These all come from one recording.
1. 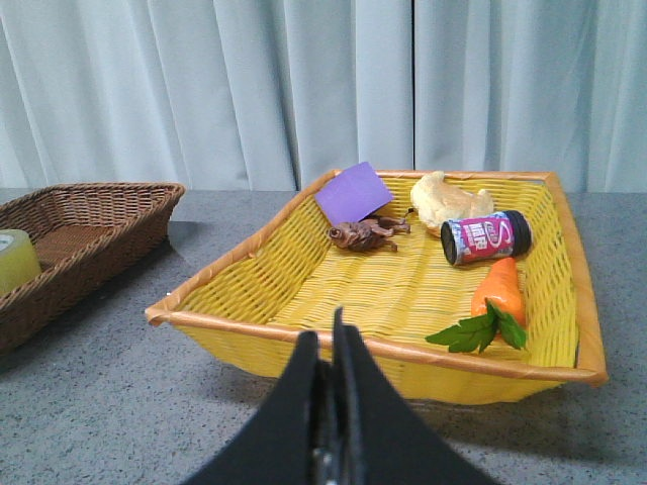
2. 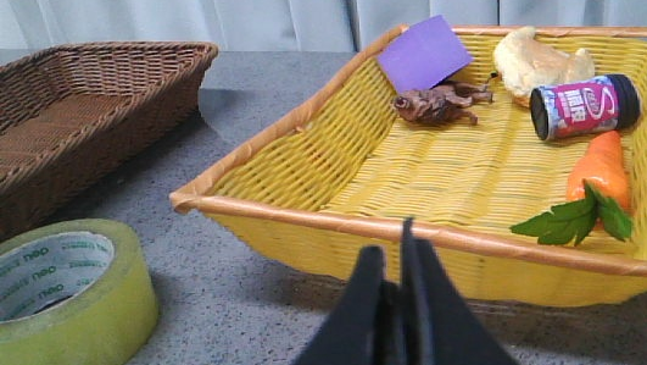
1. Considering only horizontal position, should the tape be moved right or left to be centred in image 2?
right
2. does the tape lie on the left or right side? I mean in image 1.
left
